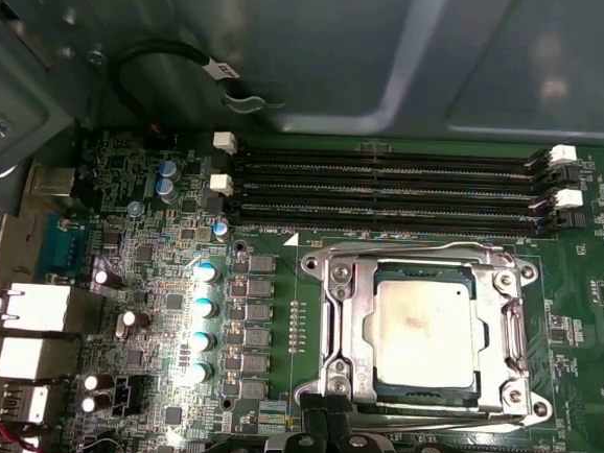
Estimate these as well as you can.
Input: How far is the cpu cover seen at column 338, row 326 from me, looking through this camera?
Output: 17.0 cm.
Input: How far is the point at column 224, row 72 from me, looking through this camera?
Output: 16.0 cm.
Input: How far is the point at column 152, row 29 from me, looking through this camera?
Output: 14.2 cm.
